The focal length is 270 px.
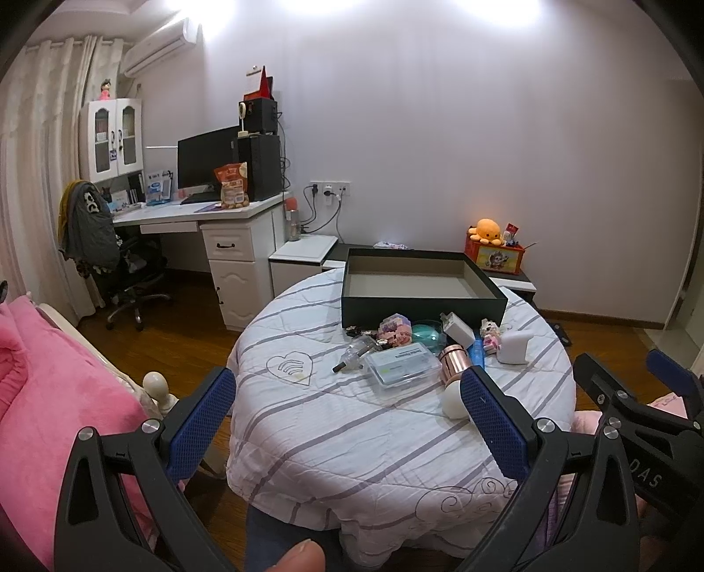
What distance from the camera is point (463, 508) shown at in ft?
0.609

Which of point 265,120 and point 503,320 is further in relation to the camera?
point 265,120

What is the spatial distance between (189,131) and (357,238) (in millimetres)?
1507

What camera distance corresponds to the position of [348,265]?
1.831ft

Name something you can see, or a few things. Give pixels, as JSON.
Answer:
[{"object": "white pig toy", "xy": [453, 401]}]

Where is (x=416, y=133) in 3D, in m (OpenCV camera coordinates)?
(0.402, -0.879, 1.307)

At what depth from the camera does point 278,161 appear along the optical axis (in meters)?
1.433

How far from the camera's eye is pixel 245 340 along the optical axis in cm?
41.1

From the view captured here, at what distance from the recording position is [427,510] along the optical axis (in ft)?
0.622

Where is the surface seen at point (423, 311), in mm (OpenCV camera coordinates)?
(121, 34, 410)

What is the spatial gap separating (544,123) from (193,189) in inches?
93.84

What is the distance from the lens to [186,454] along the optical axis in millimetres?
64

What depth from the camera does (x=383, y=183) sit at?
1489mm

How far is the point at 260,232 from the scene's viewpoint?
1.307m

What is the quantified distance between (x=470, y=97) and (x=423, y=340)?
4.946 feet

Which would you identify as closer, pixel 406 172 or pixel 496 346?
pixel 496 346

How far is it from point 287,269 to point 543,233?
1.618 metres

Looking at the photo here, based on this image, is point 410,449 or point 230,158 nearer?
point 410,449
